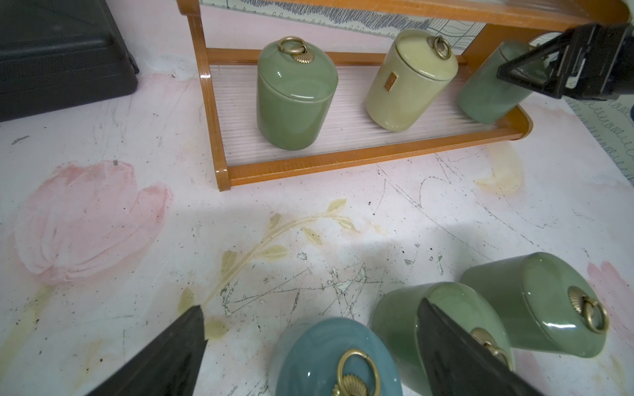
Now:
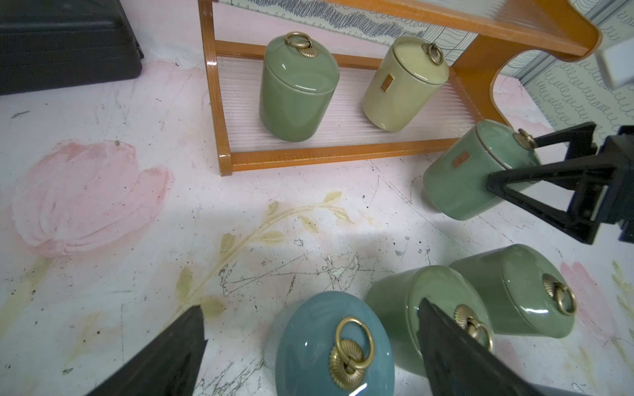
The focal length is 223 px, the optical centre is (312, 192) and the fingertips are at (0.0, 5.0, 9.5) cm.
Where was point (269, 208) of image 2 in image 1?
[270, 221]
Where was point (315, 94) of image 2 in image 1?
[313, 102]
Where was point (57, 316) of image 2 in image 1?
[61, 345]
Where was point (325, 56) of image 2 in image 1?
[322, 60]
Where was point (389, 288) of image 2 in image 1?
[398, 304]
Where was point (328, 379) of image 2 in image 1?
out of view
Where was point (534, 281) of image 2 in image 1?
[558, 295]
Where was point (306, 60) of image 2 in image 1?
[302, 66]
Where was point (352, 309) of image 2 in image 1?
[355, 338]
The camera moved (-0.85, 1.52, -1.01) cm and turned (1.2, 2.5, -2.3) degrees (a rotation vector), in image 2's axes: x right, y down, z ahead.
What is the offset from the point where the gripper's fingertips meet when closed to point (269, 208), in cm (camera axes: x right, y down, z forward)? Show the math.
In image 1: (270, 221)
Lens distortion: small
Corrected for the turn = (270, 221) rotated by (-1.2, -2.5, 2.3) degrees = (258, 224)
Parallax in y = 224 − 208 = 16 px
Pixels from centre = 224 − 192 = 32 px
Depth = (focal length × move down − pixels from centre × move ahead) / parallax = (223 × 1.52 − 32 × (-1.01)) / 16 = (338.96 − (-32.32)) / 16 = 371.28 / 16 = 23.2 cm
Right of the camera ≈ -4.5 cm
Down from the camera ≈ 1.5 cm
From the fingertips = (right, down, depth) − fingertips = (-4.5, 1.5, 23.2) − (0.0, 5.0, 9.5) = (-4.5, -3.5, 13.7) cm
Would closing now pinch that exact spot? no
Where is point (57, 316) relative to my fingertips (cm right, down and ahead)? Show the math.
In image 1: (61, 345)
Lens distortion: small
Corrected for the turn = (61, 345) rotated by (-1.2, -2.5, 2.3) degrees = (27, 349)
Parallax in y = 349 − 316 = 33 px
Pixels from centre = 349 − 192 = 157 px
Depth = (focal length × move down − pixels from centre × move ahead) / parallax = (223 × 1.52 − 157 × (-1.01)) / 33 = (338.96 − (-158.57)) / 33 = 497.53 / 33 = 15.1 cm
Right of the camera ≈ -17.3 cm
Down from the camera ≈ 7.9 cm
From the fingertips = (right, down, depth) − fingertips = (-17.3, 7.9, 15.1) − (0.0, 5.0, 9.5) = (-17.3, 2.9, 5.6) cm
Would closing now pinch that exact spot? no
